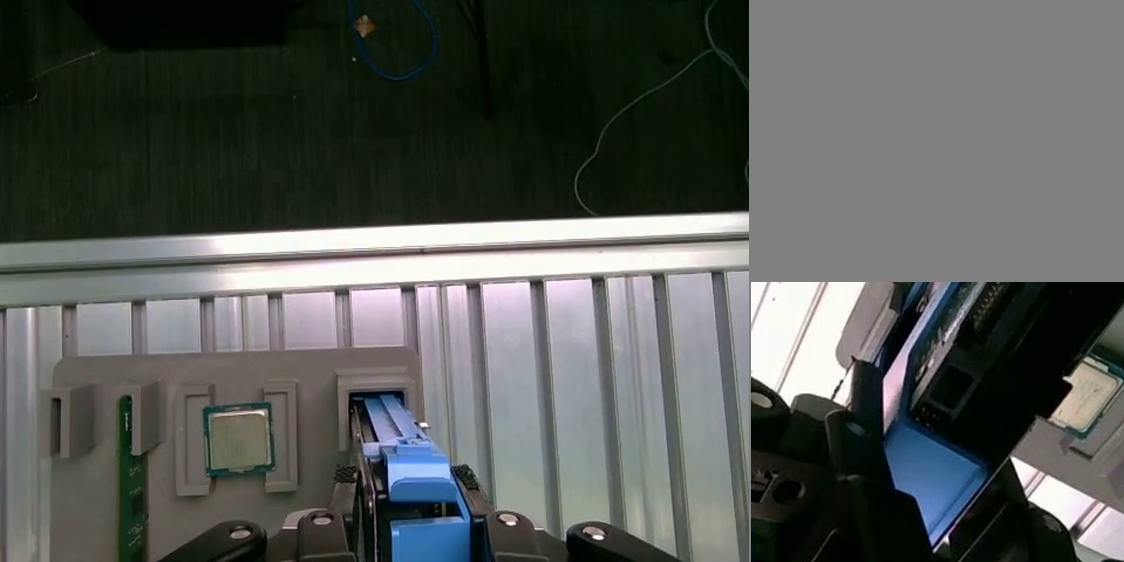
<question>Who's farther from the camera here, the processor chip @ (1084, 392) or the point at (877, 435)?</question>
<answer>the processor chip @ (1084, 392)</answer>
<question>Checking: how far is the point at (871, 490) from the processor chip @ (1084, 392)? Report lengths in cm.</question>
<answer>Best guess: 18 centimeters.</answer>
<question>From this vantage point, how far off is the point at (871, 490)? Report lengths in cm.</question>
<answer>Looks like 9 centimeters.</answer>
